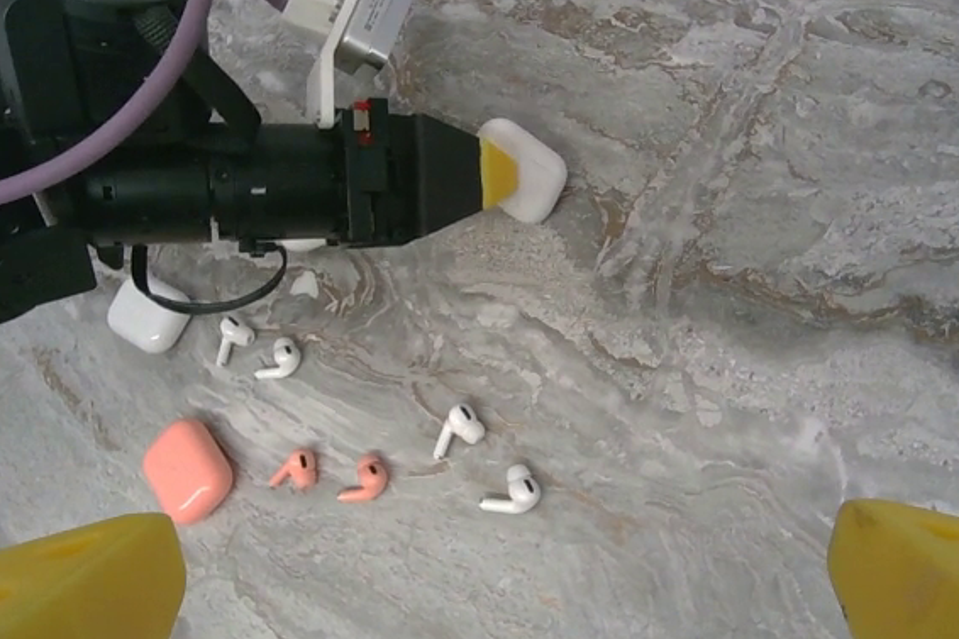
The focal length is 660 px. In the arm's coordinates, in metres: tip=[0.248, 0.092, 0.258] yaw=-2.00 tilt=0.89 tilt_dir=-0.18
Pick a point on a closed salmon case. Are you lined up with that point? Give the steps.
Closed salmon case: at (187, 470)
Spot straight below the gripper: (664, 559)
Gap right in the picture: about -0.263 m
Gap up in the picture: about 0.054 m
Picture right, in the arm's axes = (cos(yaw), sin(yaw)) = (cos(-2.00), sin(-2.00)) = (-0.416, -0.909)
Picture up, in the arm's axes = (-sin(yaw), cos(yaw)) = (0.909, -0.416)
Move = gap right * picture right + gap up * picture up = -0.263 * (-0.416, -0.909) + 0.054 * (0.909, -0.416) = (0.158, 0.217) m
New position = tip + move = (0.248, 0.092) + (0.158, 0.217) = (0.406, 0.309) m
Distance to move = sqrt(0.158^2 + 0.217^2) = 0.268 m
Lined up (within 0.02 m)? 0.268 >= 0.02, so no
